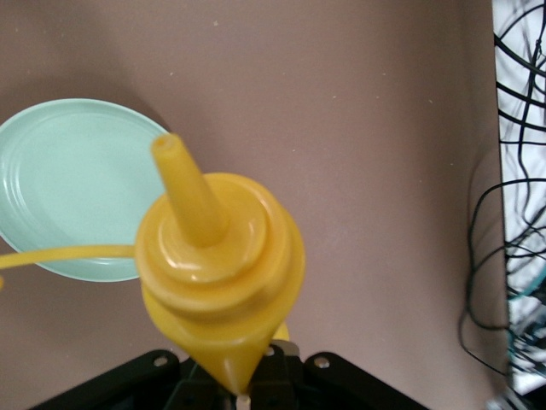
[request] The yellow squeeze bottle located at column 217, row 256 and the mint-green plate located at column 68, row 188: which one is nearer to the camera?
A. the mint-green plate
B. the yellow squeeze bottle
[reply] B
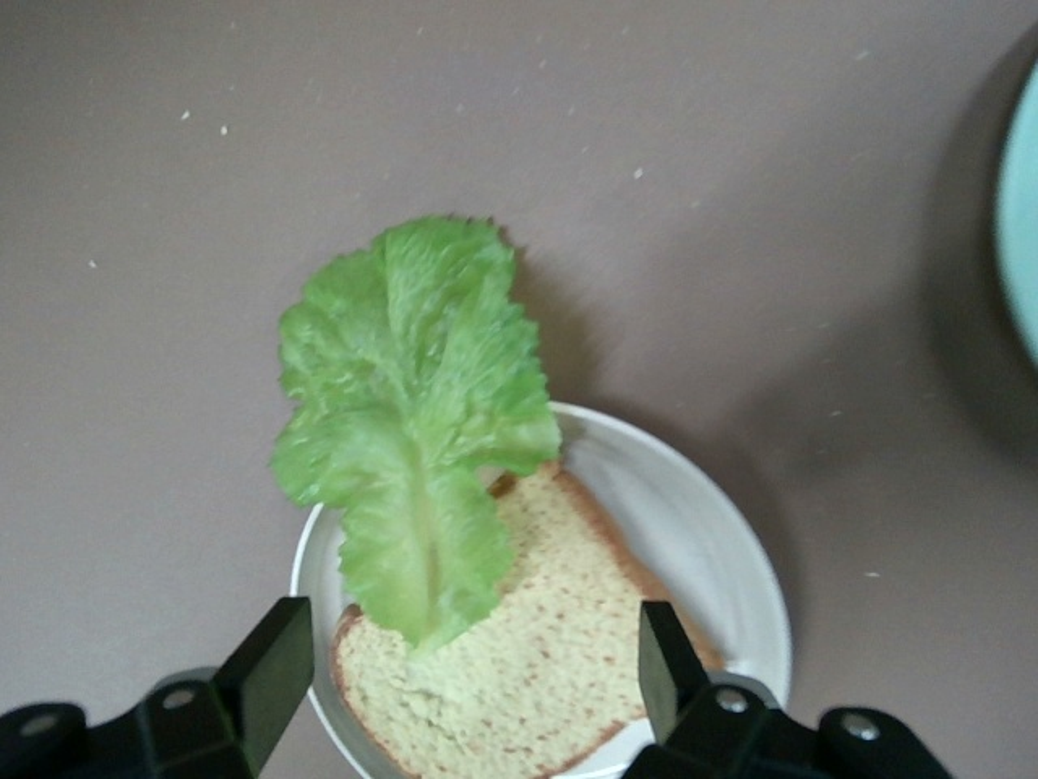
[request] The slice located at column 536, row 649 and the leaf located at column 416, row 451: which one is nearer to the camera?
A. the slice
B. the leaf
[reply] B
